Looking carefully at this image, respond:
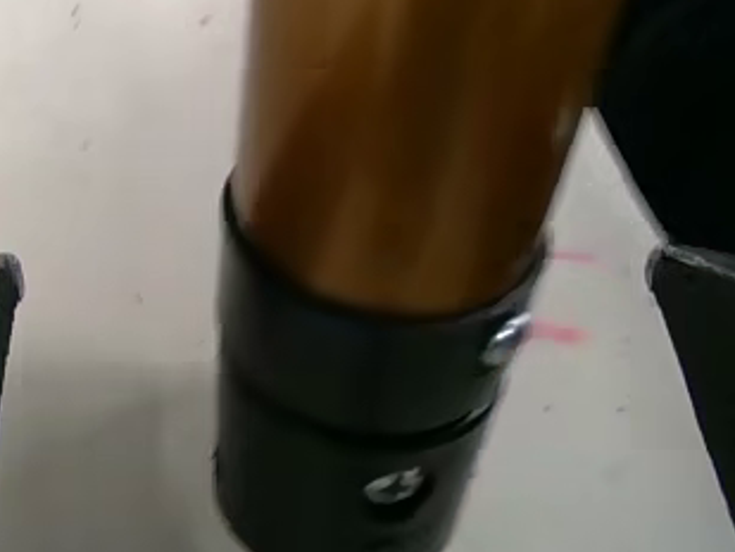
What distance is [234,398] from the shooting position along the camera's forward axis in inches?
3.45

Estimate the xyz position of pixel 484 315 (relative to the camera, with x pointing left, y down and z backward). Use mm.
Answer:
(-9, 3, -79)

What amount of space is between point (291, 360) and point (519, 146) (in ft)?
0.085

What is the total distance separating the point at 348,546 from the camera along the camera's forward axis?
91mm

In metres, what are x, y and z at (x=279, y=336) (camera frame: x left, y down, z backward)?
(0.007, 0.005, -0.078)

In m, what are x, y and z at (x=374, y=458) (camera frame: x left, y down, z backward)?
(0.000, 0.016, -0.084)

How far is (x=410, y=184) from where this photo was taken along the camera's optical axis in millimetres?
68

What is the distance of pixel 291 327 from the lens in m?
0.077

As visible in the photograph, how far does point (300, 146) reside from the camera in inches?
2.74

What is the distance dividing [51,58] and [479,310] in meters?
0.129

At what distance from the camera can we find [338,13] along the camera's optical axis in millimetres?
62

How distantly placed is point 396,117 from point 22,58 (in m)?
0.132

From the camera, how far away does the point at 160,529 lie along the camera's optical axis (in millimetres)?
113

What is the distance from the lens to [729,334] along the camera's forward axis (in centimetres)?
9.4

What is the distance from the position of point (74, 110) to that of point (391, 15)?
0.394 feet

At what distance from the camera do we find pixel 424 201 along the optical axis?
69 mm
